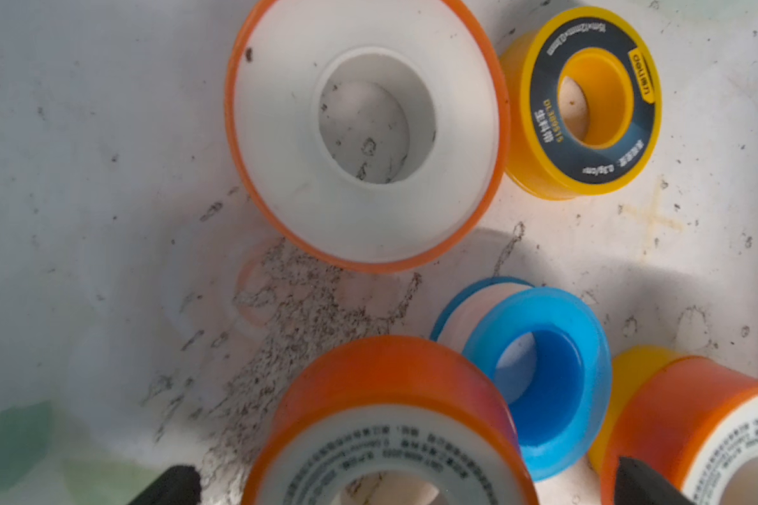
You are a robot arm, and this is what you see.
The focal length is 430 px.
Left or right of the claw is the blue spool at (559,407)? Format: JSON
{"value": "right"}

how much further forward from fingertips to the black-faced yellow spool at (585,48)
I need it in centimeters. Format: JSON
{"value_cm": 7.9}

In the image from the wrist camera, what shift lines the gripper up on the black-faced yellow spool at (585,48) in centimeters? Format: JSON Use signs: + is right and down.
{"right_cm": 5.6, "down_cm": -7.4}

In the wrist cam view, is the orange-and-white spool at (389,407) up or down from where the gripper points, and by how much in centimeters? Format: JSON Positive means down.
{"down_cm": -1.3}

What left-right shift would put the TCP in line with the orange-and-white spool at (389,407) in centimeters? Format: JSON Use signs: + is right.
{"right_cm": -0.3}

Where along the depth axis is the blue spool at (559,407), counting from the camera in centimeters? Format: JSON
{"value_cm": 13.7}

